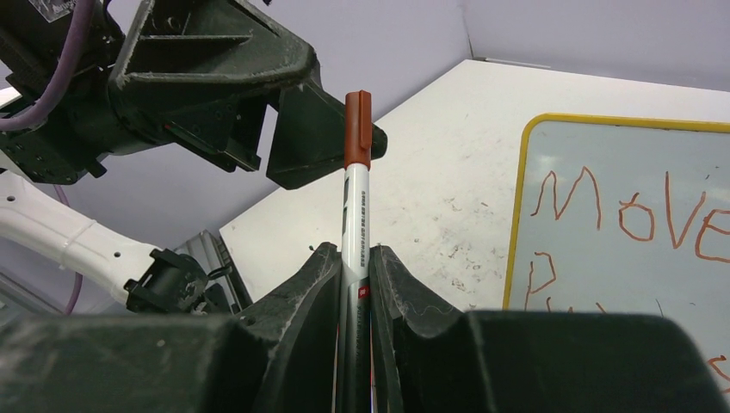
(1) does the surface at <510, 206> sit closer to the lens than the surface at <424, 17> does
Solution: yes
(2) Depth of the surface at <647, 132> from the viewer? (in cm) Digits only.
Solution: 24.5
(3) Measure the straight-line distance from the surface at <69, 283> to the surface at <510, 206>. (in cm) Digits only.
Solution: 77.3
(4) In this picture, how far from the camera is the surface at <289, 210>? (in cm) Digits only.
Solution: 71.8
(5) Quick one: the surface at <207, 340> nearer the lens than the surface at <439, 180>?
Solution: yes
